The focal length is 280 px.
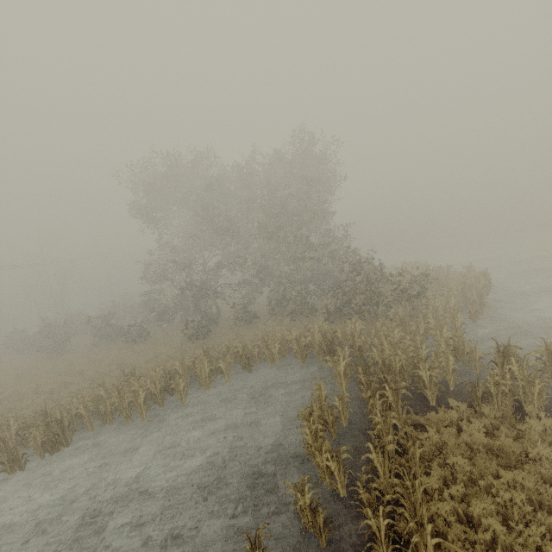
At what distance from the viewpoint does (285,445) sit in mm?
9648

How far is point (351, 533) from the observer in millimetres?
6367

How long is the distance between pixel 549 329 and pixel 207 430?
1726 centimetres

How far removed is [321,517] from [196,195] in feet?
79.6

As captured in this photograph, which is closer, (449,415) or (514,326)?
(449,415)

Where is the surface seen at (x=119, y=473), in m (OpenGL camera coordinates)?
(-5.68, -7.18, -10.01)

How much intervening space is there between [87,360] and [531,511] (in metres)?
28.5

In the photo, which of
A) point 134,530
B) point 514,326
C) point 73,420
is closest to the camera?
point 134,530

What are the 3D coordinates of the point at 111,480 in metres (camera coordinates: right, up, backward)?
(-5.80, -7.24, -9.75)

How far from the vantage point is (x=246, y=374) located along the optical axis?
15.8 m

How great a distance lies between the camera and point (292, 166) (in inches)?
947

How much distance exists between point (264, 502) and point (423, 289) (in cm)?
1508

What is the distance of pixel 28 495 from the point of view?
9.89m

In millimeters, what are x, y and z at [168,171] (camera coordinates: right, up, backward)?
(-9666, 9433, -24844)

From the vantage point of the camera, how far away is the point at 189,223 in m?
24.7

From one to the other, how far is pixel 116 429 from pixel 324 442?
34.7 feet

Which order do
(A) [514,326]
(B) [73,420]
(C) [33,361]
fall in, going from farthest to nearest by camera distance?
1. (C) [33,361]
2. (A) [514,326]
3. (B) [73,420]

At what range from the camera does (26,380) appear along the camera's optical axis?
22656mm

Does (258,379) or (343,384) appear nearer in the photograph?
(343,384)

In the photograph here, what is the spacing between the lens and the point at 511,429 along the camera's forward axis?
8133 millimetres

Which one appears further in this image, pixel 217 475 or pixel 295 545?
pixel 217 475
